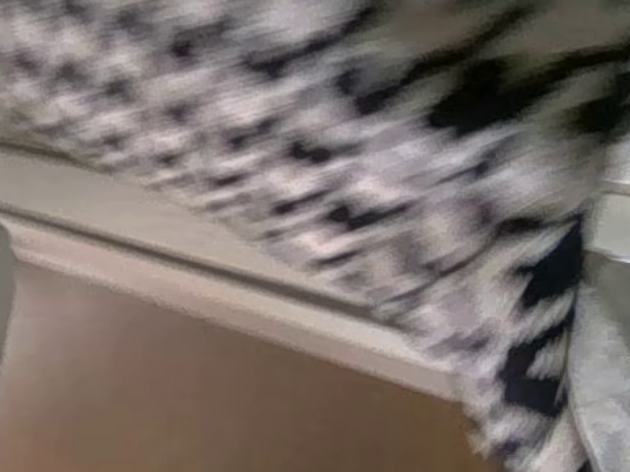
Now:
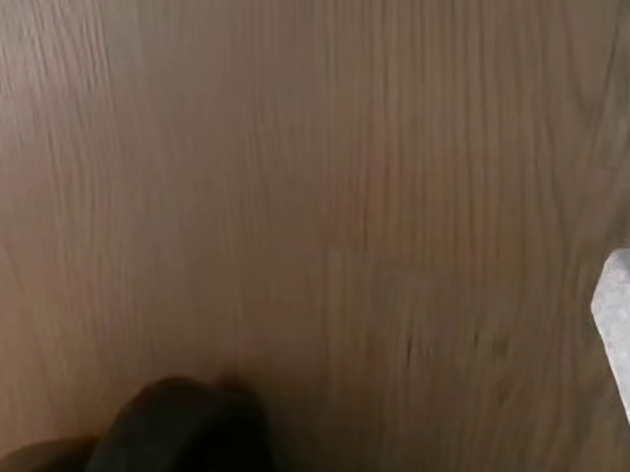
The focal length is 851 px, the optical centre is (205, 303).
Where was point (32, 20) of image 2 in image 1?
[146, 399]
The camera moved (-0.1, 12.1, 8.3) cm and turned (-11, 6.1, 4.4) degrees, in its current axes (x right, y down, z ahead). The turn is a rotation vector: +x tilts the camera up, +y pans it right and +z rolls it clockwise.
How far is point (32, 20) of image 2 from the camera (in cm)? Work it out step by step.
In image 1: (146, 399)
Lens distortion: small
Corrected for the turn = (146, 399) rotated by (11, -6.1, -4.4) degrees = (55, 243)
Parallax in y = 243 - 20 = 223 px
Pixels from centre = 243 - 303 = -60 px
Depth = (focal length · move down - pixels from centre · move ahead) / parallax = (851 · 12.1 - (-60) · 8.3) / 223 = (10297.1 - (-498)) / 223 = 10795.1 / 223 = 48.4 cm
